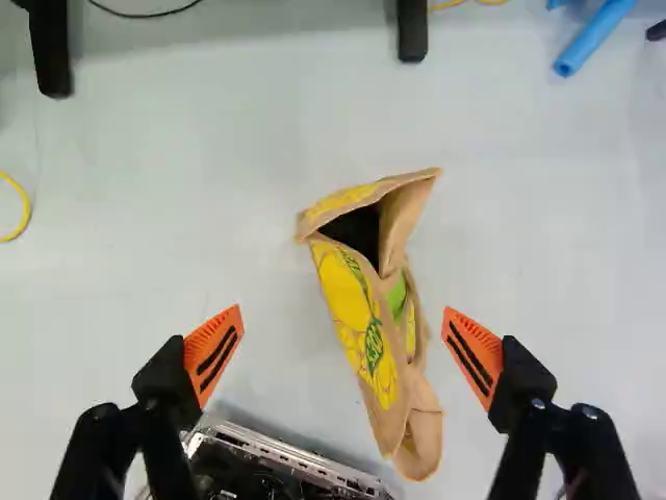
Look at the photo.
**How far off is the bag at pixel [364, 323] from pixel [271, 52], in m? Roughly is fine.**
roughly 0.68 m

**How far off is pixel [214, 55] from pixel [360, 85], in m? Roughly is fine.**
roughly 0.36 m

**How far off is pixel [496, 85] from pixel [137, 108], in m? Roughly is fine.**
roughly 0.90 m

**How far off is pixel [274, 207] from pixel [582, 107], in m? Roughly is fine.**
roughly 0.83 m

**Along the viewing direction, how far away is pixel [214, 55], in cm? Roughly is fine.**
Roughly 60 cm.

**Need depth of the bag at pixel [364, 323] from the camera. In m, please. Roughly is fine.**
I'd estimate 0.49 m.

